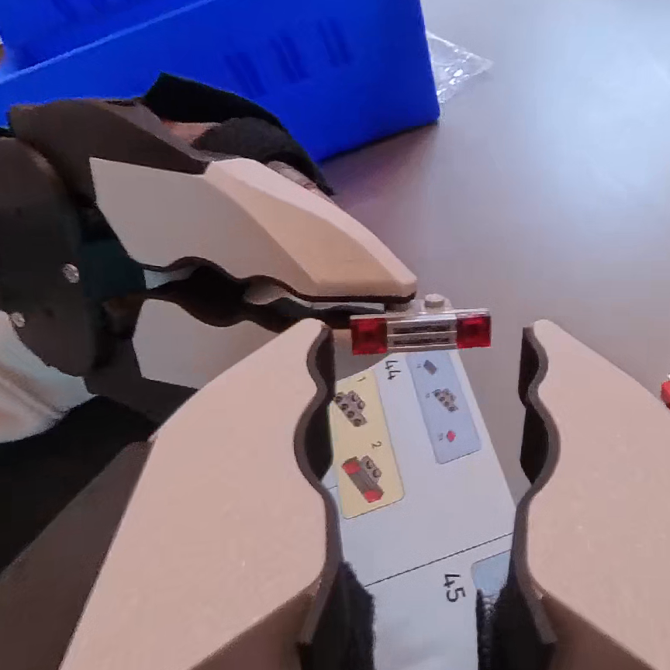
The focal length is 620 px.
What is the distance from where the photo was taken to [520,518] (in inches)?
3.04

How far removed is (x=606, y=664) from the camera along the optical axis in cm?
6.0

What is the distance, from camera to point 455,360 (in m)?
0.254

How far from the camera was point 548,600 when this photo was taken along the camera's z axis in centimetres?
6.6

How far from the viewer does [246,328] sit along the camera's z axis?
166 millimetres
